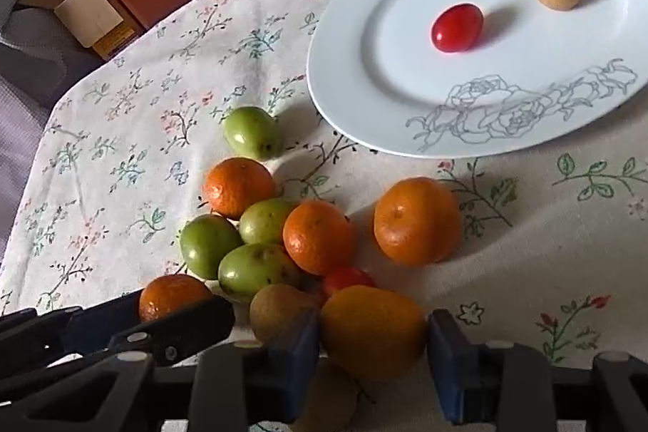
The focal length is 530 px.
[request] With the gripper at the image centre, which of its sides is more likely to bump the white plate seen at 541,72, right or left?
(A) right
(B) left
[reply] (A)
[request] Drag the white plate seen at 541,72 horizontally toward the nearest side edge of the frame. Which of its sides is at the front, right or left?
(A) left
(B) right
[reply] (B)
